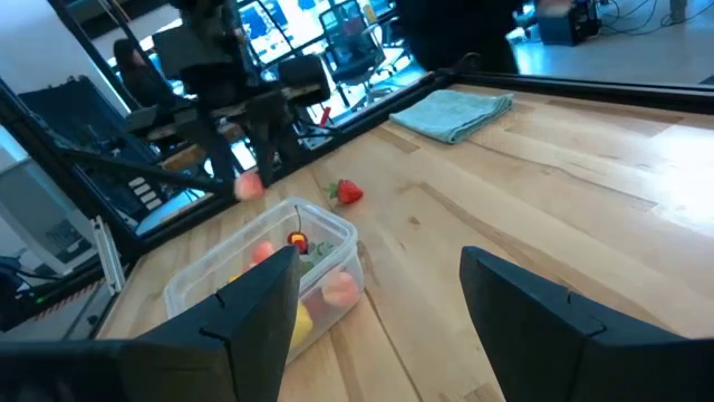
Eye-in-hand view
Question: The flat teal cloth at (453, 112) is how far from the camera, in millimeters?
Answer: 598

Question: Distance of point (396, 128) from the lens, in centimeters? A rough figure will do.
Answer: 68

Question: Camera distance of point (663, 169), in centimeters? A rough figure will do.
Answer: 31

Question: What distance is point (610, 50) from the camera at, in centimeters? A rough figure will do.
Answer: 264

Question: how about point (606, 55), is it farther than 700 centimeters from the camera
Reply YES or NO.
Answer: NO

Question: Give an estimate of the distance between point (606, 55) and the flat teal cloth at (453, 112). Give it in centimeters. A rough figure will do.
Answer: 277

